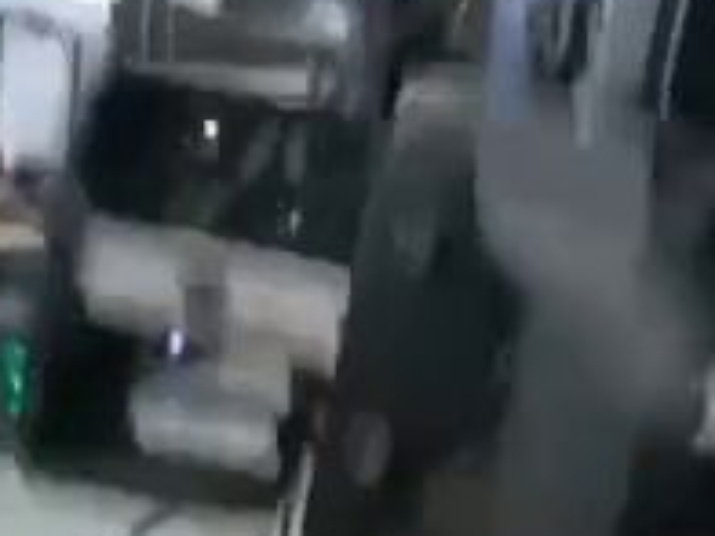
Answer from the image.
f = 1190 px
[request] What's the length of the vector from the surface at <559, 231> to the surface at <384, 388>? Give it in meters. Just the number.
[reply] 0.027
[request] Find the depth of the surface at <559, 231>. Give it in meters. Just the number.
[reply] 0.129
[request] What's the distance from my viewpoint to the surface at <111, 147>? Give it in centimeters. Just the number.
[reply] 17.0
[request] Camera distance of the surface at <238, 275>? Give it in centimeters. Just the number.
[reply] 16.5
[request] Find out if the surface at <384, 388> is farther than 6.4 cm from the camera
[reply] yes
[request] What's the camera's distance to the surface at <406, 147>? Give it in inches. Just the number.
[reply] 5.4
